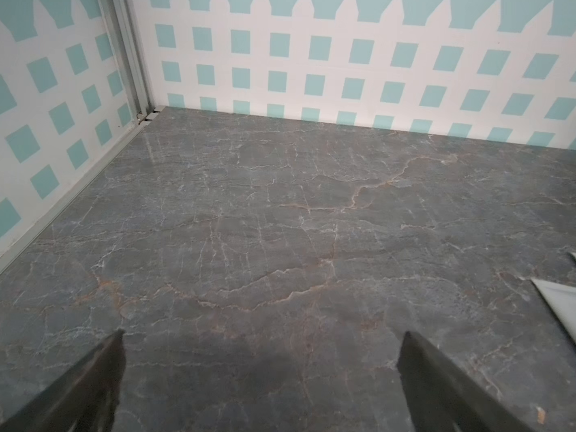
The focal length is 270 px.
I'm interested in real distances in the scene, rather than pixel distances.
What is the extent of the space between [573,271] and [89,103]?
1.840ft

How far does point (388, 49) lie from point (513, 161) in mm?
215

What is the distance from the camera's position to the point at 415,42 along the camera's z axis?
15.14 inches

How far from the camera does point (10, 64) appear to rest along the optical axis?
0.238 m

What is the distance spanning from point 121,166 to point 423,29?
0.427 metres

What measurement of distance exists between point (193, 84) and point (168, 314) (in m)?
0.372

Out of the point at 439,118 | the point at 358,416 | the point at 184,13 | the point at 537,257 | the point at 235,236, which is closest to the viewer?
the point at 358,416

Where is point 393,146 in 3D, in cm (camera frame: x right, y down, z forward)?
(14.2, -9.0, 38.5)

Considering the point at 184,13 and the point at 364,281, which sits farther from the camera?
the point at 184,13

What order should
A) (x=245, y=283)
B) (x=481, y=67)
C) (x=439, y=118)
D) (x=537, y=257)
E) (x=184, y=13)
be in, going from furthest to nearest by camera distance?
(x=439, y=118)
(x=481, y=67)
(x=184, y=13)
(x=537, y=257)
(x=245, y=283)

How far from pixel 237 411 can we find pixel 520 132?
536 mm

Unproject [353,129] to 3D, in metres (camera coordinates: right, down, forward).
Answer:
(0.095, -0.119, 0.406)

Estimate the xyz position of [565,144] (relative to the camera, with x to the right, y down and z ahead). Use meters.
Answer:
(0.423, -0.105, 0.461)

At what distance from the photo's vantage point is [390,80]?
416 mm

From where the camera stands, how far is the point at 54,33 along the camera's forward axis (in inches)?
11.04

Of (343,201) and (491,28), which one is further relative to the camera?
(491,28)

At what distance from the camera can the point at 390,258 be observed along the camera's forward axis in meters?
0.251

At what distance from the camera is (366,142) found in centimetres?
38.5

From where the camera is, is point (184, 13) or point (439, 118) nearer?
point (184, 13)

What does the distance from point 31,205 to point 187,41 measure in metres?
0.301

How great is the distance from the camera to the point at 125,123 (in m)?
0.425

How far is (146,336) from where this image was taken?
0.599ft

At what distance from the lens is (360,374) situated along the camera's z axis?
7.29 inches
